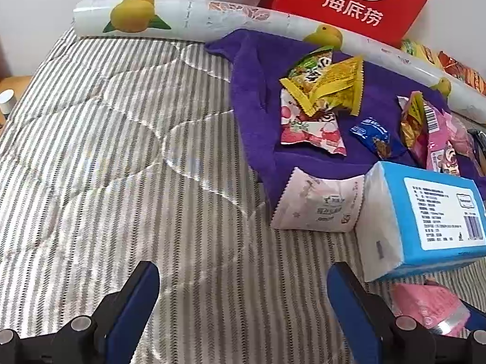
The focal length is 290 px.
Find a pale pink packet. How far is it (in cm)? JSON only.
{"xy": [318, 201], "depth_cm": 21.2}
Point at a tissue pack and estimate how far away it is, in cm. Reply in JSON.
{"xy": [435, 215], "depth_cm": 20.2}
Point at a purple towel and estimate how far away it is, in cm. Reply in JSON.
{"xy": [253, 101], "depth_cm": 24.6}
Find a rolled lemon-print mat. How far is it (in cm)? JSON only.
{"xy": [248, 17], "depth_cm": 30.4}
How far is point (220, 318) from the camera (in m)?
0.184
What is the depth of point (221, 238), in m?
0.216
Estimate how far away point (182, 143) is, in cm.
25.4
